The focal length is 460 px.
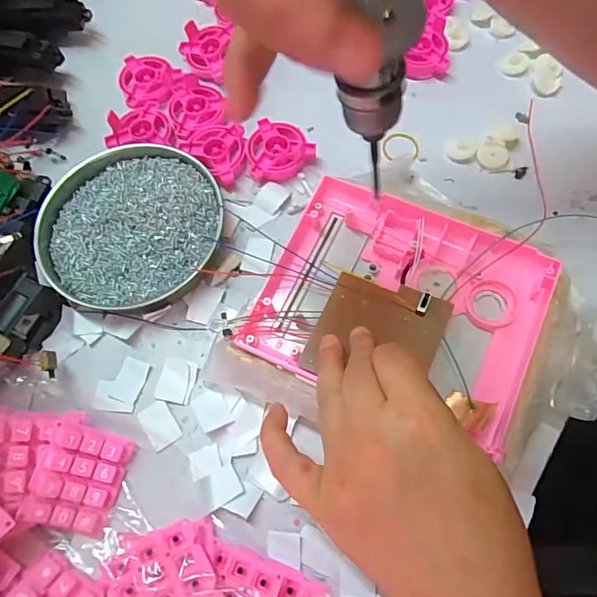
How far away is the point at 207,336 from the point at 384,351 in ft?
0.471

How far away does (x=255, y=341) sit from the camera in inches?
11.40

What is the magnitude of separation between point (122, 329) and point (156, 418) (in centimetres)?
6.8

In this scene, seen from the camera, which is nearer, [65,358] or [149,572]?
[149,572]

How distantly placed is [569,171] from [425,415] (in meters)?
0.276

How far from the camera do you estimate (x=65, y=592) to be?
0.807 feet

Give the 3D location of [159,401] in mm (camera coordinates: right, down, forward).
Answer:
(-93, 69, 312)

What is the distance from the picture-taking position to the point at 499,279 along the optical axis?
0.299 meters

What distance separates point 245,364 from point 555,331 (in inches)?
7.38

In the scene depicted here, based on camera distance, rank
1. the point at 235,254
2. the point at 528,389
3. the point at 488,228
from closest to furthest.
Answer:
the point at 528,389 < the point at 488,228 < the point at 235,254

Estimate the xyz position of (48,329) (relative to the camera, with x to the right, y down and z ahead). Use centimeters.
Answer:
(-17.7, 2.2, 32.8)

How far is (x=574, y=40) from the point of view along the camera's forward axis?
21.5 centimetres

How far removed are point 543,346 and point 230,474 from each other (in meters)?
0.205

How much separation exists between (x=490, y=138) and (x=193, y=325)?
0.887ft

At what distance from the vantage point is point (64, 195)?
0.364 m

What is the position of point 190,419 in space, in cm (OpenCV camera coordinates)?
(-7.1, 8.0, 30.8)

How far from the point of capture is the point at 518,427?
0.257 m

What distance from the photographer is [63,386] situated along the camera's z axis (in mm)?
319

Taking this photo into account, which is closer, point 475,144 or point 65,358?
point 65,358

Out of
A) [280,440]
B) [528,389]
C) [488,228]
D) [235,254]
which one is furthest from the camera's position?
[235,254]

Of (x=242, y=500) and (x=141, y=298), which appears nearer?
(x=242, y=500)

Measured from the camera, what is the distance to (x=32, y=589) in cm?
24.8

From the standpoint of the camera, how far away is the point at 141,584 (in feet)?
0.786
